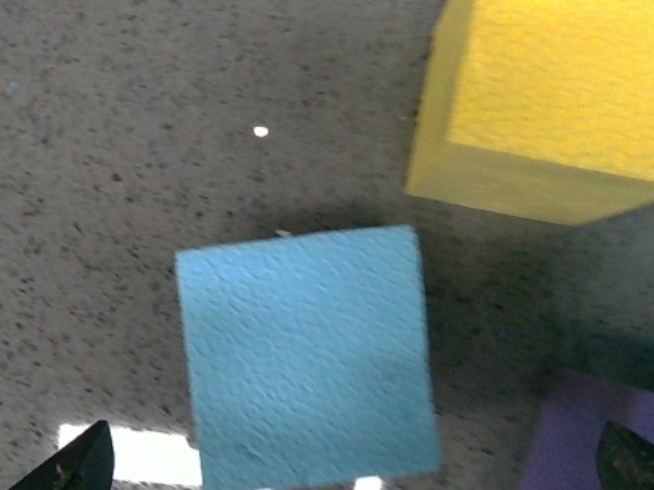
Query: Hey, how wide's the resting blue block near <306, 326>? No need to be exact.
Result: 52 mm
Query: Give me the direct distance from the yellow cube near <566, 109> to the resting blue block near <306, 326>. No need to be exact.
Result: 71 mm
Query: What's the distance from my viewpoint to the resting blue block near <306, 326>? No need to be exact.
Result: 129 mm
